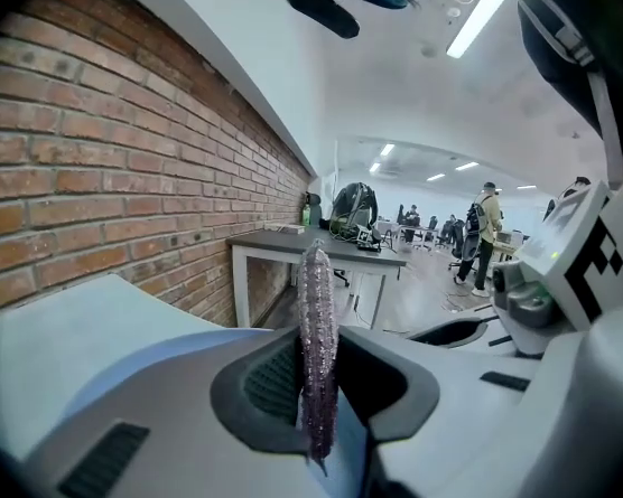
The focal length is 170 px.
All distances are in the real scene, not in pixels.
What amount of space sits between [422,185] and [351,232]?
4.463m

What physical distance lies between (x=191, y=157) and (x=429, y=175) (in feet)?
17.219

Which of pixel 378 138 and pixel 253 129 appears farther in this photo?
pixel 378 138

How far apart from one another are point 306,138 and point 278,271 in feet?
4.366

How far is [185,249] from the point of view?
0.534 meters

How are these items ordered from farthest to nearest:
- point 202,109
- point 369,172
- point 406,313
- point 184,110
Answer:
1. point 369,172
2. point 406,313
3. point 202,109
4. point 184,110

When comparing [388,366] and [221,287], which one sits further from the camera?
[221,287]

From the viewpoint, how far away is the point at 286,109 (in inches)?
34.72

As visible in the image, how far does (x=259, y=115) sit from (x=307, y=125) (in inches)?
29.62

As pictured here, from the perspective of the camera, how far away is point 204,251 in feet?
2.082

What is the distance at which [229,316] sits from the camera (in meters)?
0.838

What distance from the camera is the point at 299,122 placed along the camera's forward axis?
118.8 centimetres

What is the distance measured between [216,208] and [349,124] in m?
2.785

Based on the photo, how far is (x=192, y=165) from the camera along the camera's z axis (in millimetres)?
499

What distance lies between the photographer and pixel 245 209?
92.0cm

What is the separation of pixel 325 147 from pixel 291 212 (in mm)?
1604

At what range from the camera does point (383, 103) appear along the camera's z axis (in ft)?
7.118

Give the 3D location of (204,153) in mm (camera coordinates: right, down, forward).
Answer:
(-418, -365, 541)

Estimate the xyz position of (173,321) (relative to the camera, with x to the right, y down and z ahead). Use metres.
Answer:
(-0.204, 0.108, 0.200)

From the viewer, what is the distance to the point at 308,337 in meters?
0.086

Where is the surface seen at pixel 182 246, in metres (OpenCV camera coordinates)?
(-0.458, -0.006, 0.519)

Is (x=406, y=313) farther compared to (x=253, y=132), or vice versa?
(x=406, y=313)

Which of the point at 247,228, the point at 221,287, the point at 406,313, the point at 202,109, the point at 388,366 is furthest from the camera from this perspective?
the point at 406,313
